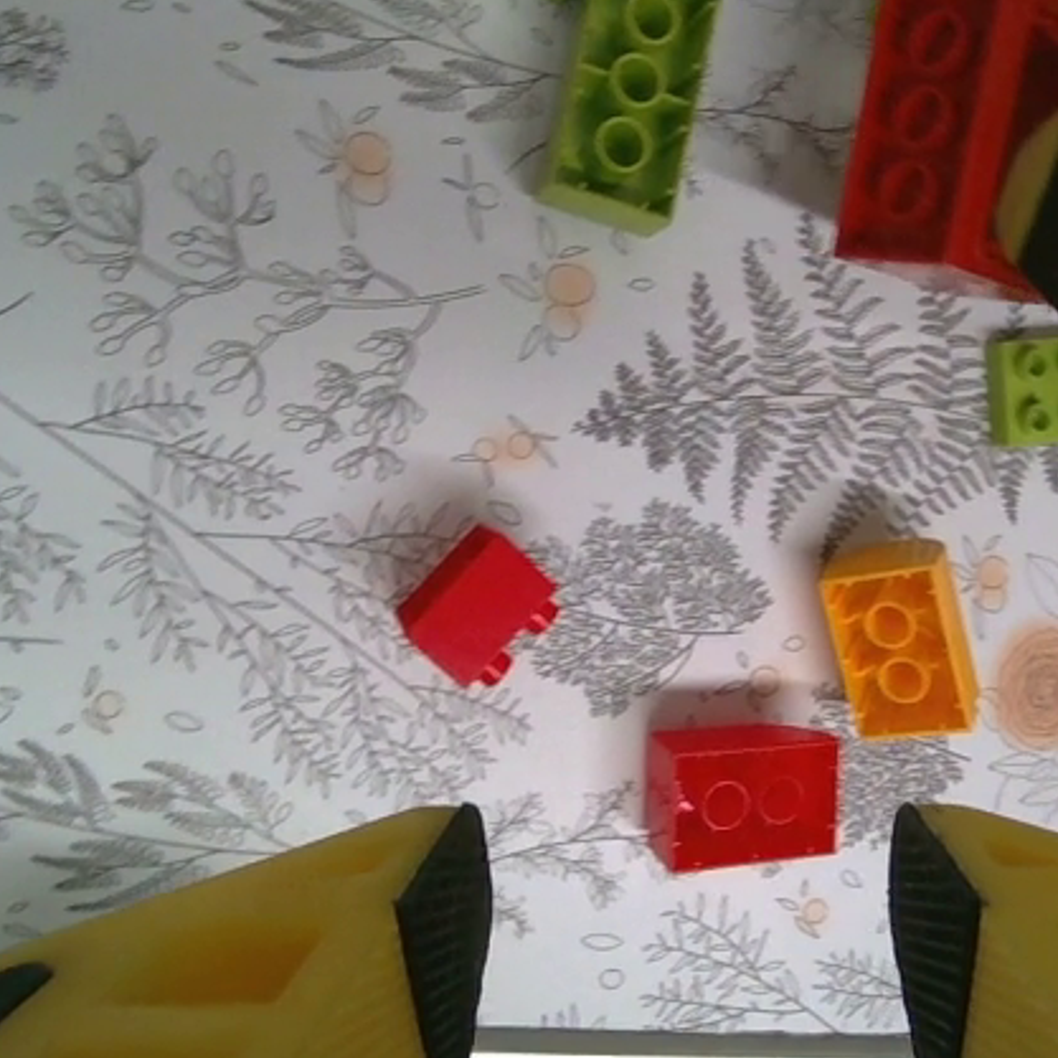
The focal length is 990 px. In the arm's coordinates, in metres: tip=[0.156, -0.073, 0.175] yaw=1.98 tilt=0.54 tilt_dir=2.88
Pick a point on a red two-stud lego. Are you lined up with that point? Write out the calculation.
Red two-stud lego: at (739, 795)
Where the gripper would land: (470, 625)
Offset right in the picture: about 0.069 m
Offset up in the picture: about -0.050 m
Picture right, in the arm's axes = (cos(yaw), sin(yaw)) = (cos(1.98), sin(1.98)) = (-0.398, 0.917)
Picture up, in the arm's axes = (-sin(yaw), cos(yaw)) = (-0.917, -0.398)
Move = offset right * picture right + offset up * picture up = 0.069 * (-0.398, 0.917) + (-0.050) * (-0.917, -0.398) = (0.018, 0.083) m
Target = tip + move = (0.156, -0.073) + (0.018, 0.083) = (0.174, 0.010) m
Distance to move = sqrt(0.018^2 + 0.083^2) = 0.085 m
Lined up (within 0.02 m)? 0.085 >= 0.02, so no
